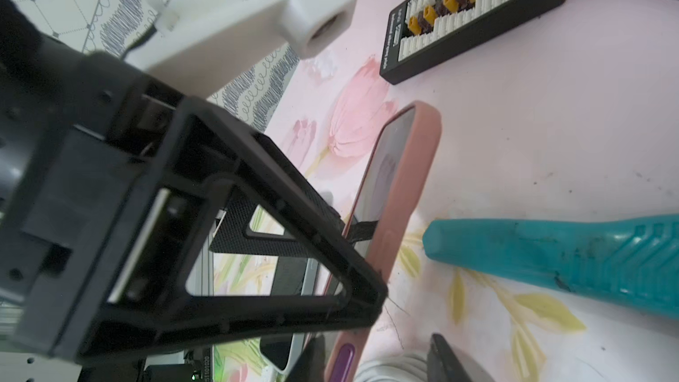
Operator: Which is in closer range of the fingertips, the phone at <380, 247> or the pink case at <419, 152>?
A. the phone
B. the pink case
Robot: A.
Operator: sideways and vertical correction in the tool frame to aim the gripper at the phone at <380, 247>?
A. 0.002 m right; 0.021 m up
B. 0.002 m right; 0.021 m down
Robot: A.
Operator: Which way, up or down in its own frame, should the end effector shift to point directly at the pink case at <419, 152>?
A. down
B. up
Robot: B.
